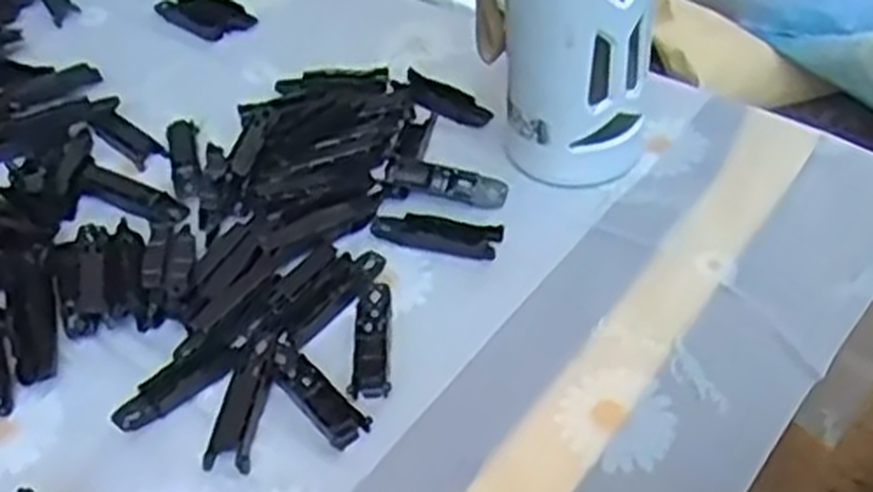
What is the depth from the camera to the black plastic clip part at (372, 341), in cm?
43.9
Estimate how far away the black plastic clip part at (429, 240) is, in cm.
48.3
